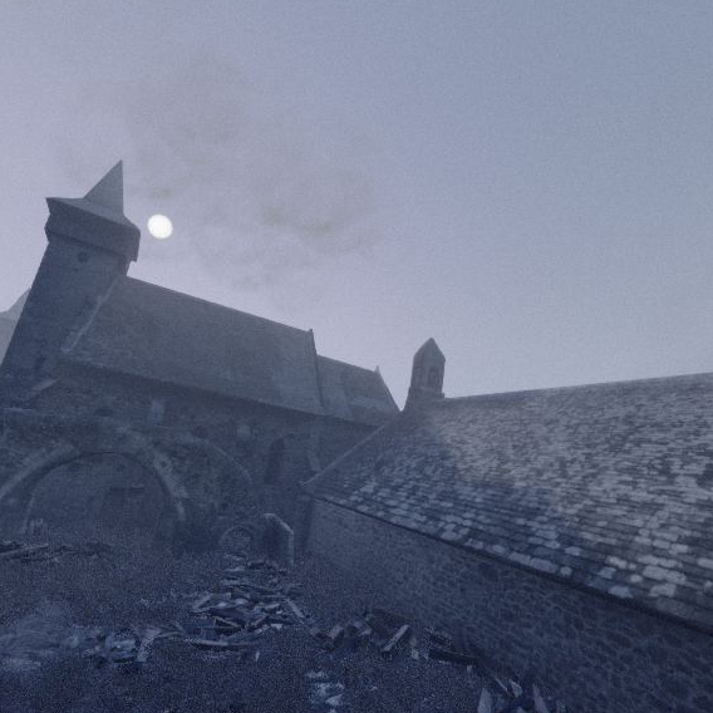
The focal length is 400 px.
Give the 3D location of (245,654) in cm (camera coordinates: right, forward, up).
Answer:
(-243, 860, -654)

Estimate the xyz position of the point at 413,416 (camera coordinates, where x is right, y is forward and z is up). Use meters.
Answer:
(3.33, 23.32, -3.53)

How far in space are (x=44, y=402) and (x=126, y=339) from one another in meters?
4.69

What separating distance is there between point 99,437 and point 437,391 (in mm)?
17803

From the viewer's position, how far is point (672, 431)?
37.4ft

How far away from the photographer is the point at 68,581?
10.7 meters

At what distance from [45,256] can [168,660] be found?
68.9 ft

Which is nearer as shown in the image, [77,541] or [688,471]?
[688,471]

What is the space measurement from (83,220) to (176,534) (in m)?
17.4

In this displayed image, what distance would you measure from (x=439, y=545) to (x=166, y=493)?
10.5 metres

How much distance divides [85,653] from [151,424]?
9.21m

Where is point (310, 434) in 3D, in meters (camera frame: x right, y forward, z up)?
(-2.70, 23.58, -4.69)

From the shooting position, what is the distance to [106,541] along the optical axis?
14710 millimetres

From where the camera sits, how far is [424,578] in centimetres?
1230

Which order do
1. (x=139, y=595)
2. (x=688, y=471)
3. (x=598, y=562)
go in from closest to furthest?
1. (x=598, y=562)
2. (x=688, y=471)
3. (x=139, y=595)

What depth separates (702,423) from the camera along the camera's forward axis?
36.5 ft

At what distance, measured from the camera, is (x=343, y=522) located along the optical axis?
17.2 metres

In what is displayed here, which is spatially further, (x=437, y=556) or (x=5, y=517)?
(x=5, y=517)

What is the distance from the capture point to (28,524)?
1494 cm

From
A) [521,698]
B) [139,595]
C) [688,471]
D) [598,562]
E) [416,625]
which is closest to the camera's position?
[521,698]

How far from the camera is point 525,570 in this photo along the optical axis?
30.9 feet

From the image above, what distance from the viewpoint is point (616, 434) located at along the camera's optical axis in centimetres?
1243

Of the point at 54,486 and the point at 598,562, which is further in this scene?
the point at 54,486
